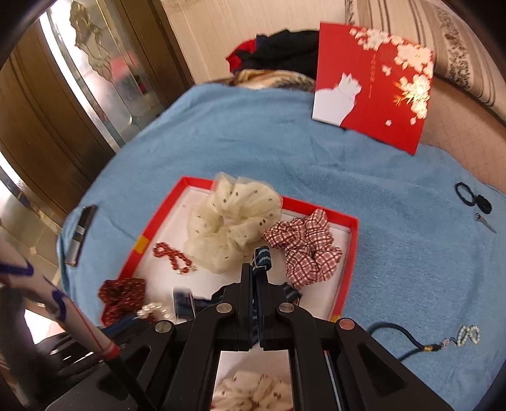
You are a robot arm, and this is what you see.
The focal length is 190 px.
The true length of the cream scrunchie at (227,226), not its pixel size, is 119mm.
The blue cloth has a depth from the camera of 397mm.
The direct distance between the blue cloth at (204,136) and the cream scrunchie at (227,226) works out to 275mm.
